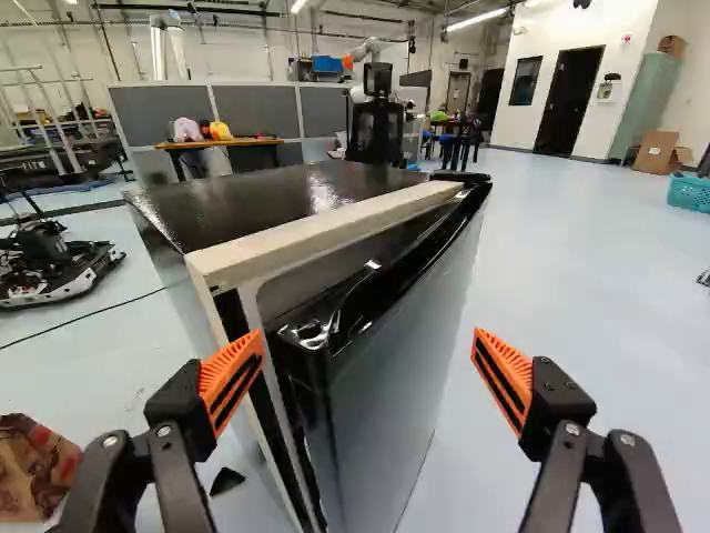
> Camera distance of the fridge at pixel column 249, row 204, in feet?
About 1.1 ft
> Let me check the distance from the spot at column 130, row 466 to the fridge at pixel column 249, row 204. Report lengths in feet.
About 1.0 ft
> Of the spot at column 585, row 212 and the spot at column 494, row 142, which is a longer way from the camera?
The spot at column 494, row 142
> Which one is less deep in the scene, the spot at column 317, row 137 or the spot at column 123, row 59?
The spot at column 317, row 137
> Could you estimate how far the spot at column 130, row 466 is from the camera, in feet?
About 0.3 ft
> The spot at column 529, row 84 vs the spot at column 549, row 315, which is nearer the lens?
The spot at column 549, row 315
